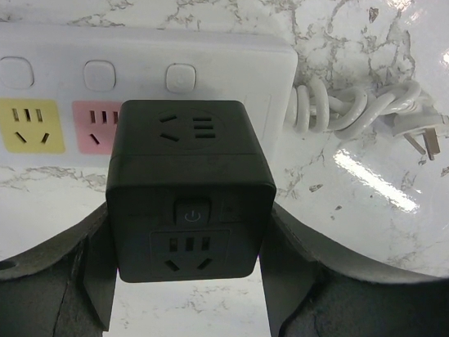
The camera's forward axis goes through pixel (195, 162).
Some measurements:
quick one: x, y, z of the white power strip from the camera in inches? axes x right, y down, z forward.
-3.1, -1.9, 6.3
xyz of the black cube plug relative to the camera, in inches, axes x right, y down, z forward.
-0.1, -0.1, 4.6
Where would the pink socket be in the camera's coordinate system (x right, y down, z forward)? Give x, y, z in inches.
-2.2, -0.8, 7.1
